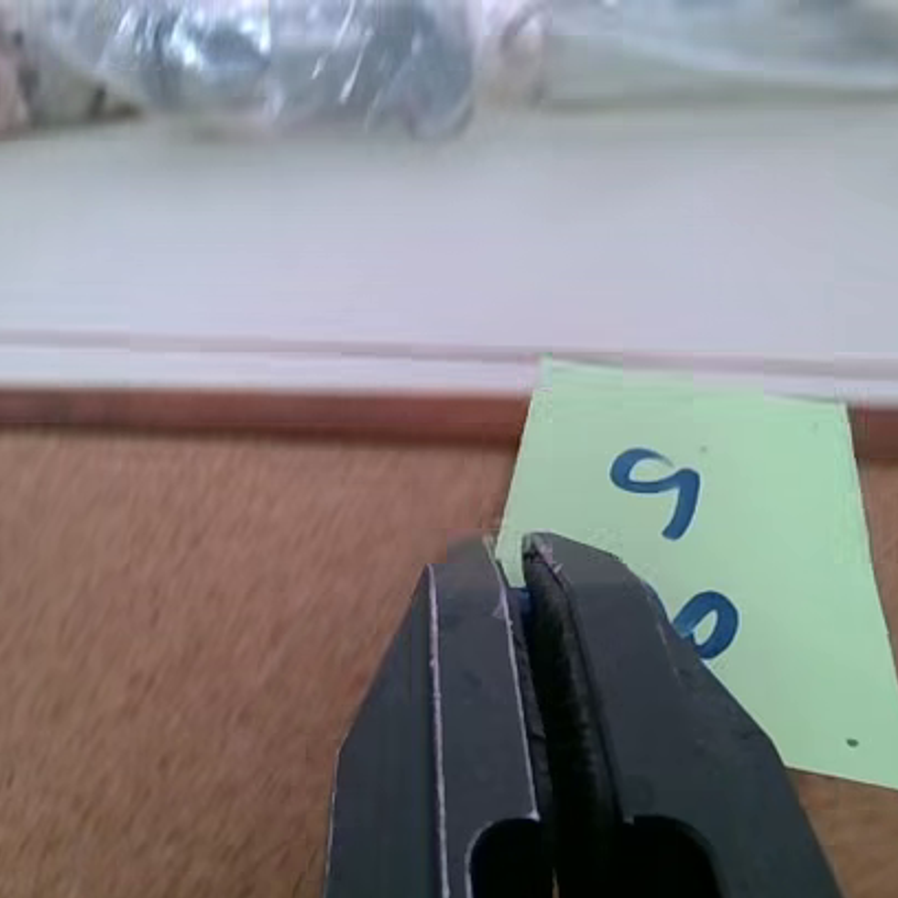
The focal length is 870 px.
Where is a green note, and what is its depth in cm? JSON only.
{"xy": [771, 551], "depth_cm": 13.3}
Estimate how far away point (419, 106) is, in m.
0.39
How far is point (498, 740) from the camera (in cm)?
6.3
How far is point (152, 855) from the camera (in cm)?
12.6
